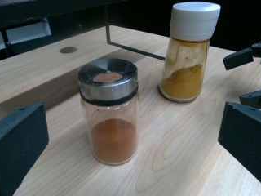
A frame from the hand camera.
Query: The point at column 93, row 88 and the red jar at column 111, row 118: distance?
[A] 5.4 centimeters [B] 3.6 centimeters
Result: B
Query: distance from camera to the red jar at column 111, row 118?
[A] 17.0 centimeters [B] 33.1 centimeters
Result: A
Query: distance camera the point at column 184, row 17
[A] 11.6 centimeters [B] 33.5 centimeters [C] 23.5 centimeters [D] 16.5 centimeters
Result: C
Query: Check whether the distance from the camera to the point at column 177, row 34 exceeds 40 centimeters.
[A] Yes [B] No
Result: B
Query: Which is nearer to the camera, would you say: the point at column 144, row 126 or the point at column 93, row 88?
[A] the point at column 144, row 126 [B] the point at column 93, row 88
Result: B
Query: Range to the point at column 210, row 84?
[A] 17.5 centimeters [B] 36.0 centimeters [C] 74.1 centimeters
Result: B
